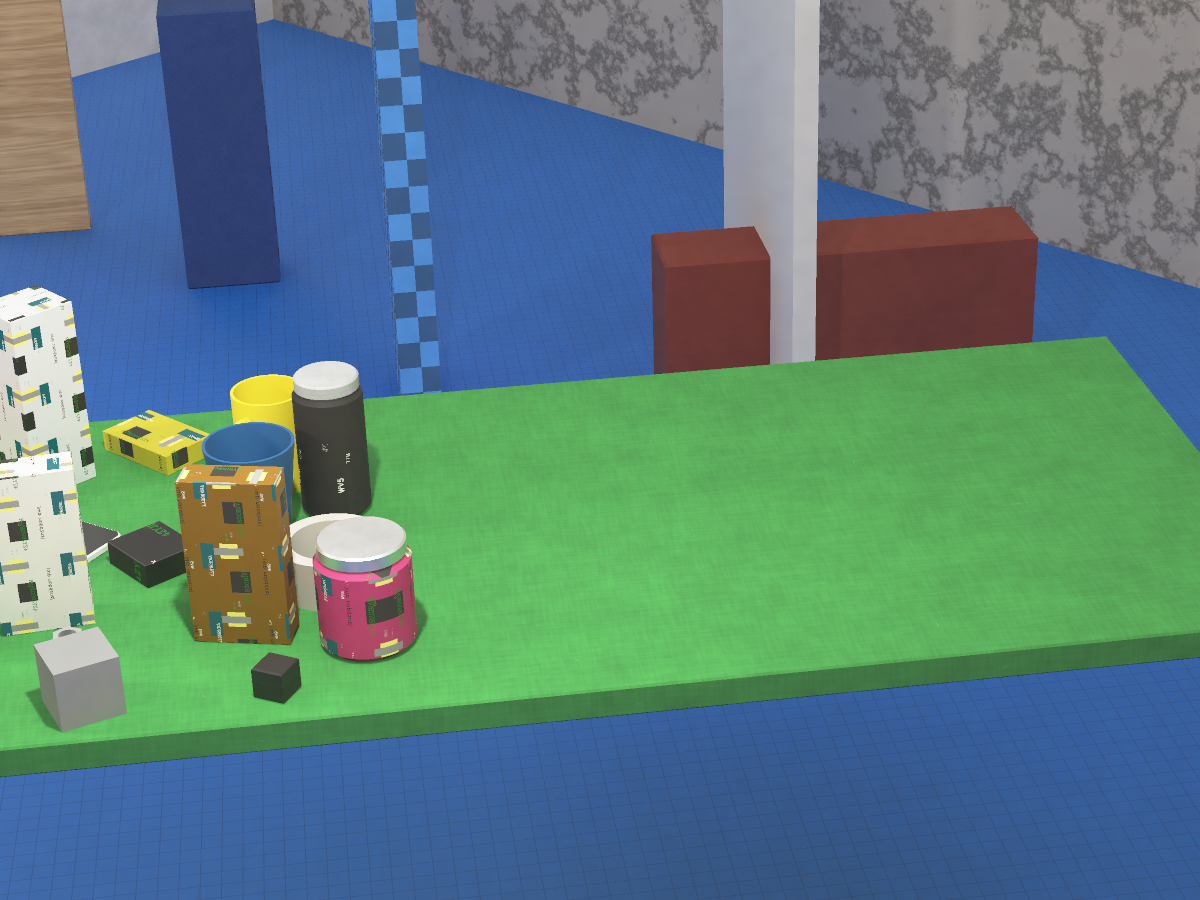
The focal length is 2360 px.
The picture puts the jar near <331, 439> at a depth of 2.30 metres.
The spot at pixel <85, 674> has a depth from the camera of 2.01 metres.
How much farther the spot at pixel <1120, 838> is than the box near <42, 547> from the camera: 0.73 metres.
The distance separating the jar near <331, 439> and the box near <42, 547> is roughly 0.31 metres.
